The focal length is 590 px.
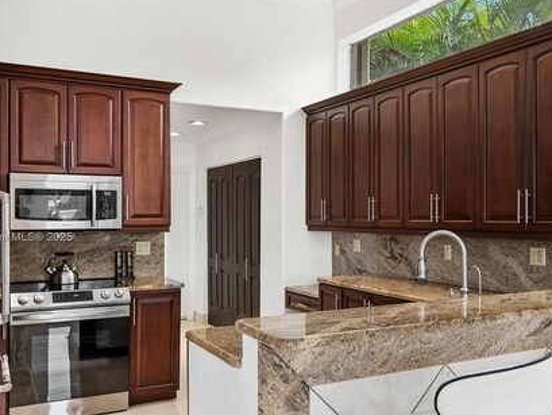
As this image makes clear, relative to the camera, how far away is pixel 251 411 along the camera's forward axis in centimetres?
192

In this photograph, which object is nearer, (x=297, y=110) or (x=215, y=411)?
(x=215, y=411)

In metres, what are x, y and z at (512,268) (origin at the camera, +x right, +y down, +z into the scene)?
(1.54, 0.40, 3.71)

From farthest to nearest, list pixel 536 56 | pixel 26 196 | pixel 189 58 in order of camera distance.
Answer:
pixel 189 58, pixel 26 196, pixel 536 56

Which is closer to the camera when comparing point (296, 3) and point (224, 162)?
point (296, 3)

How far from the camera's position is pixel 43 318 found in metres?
4.03

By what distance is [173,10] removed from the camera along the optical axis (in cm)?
493

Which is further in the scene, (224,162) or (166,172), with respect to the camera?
(224,162)

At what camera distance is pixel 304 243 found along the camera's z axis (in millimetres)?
5520

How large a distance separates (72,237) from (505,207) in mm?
3234

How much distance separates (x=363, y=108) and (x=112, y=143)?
1.93 meters

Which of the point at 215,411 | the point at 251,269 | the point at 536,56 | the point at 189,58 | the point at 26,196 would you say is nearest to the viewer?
the point at 215,411

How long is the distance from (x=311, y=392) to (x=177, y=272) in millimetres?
6524

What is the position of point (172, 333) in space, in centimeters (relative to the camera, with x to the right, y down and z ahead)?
(-78, 95, 448)

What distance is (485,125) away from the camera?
11.5 feet

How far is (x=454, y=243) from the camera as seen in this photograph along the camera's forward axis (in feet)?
13.7

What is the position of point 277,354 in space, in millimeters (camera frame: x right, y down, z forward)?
(5, 463, 1837)

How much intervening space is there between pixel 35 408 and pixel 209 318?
372 centimetres

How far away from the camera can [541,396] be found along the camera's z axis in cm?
173

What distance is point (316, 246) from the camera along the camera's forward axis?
5.57 meters

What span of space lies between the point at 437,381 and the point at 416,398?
4.5 inches

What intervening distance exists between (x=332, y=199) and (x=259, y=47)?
4.82ft

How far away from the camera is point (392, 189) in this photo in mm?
4348
